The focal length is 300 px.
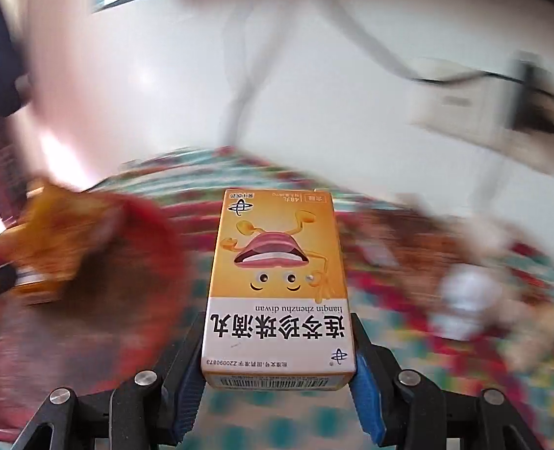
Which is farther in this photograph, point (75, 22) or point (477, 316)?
point (75, 22)

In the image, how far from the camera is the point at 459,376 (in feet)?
0.639

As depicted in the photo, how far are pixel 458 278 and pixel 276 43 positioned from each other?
361mm

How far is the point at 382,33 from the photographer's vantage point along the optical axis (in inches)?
11.14

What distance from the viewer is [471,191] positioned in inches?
12.60

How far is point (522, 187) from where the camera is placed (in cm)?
27.4

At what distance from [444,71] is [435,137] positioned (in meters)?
0.083

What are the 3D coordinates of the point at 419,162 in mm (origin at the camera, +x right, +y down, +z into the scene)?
(179, -80, 345)

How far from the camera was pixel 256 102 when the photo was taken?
0.431 metres

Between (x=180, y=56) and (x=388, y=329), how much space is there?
1.710 feet

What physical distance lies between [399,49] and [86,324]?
440mm

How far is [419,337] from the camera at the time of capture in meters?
0.231

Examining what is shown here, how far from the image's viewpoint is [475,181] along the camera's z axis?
31.1cm

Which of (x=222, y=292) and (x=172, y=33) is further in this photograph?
(x=172, y=33)

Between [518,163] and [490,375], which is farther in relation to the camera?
[518,163]

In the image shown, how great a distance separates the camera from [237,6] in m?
0.353

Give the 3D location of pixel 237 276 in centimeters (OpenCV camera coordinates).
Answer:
(-1.5, 1.9, 10.8)

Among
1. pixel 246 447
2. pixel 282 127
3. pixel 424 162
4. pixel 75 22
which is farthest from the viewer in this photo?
pixel 75 22

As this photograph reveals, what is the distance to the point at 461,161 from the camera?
0.310 m

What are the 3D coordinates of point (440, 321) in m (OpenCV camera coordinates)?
(0.139, 0.081, 0.220)

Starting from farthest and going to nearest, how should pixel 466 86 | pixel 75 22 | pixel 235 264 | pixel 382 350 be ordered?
1. pixel 75 22
2. pixel 466 86
3. pixel 235 264
4. pixel 382 350

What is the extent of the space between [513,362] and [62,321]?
43.9 cm

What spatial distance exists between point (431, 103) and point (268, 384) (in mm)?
334
